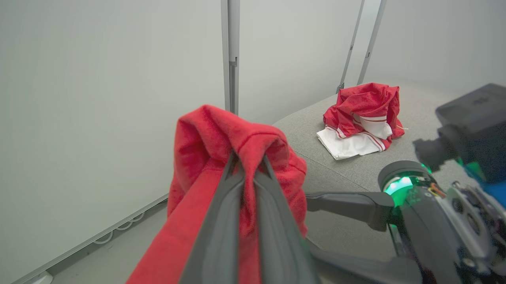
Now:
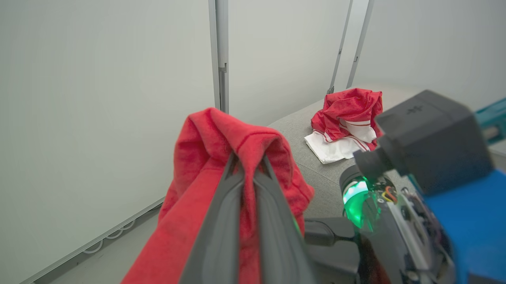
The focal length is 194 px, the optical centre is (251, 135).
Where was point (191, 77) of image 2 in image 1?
[202, 71]
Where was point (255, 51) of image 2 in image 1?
[265, 45]
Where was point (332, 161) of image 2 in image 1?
[345, 158]
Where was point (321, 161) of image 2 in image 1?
[335, 157]
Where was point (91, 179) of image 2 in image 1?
[103, 171]
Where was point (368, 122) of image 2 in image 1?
[384, 118]
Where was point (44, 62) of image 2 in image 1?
[58, 53]
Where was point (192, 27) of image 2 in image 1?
[204, 20]
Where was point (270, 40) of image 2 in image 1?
[281, 34]
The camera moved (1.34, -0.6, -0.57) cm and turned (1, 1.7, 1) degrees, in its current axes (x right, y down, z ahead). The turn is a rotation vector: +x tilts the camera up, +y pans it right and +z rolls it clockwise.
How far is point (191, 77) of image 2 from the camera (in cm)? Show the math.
Same point in image 1: (202, 71)
Lens distortion: small
Corrected for the turn = (202, 71) rotated by (-1, -1.7, -1) degrees = (195, 75)
Parallax in x = 195 - 191 = 4 px, too small to triangulate
Estimated depth: about 60.7 cm
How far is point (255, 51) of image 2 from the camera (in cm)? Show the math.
Same point in image 1: (265, 45)
Lens distortion: small
Corrected for the turn = (265, 45) rotated by (-1, -1.7, -1) degrees = (258, 49)
Parallax in x = 258 - 255 = 3 px, too small to triangulate
Estimated depth: about 76.9 cm
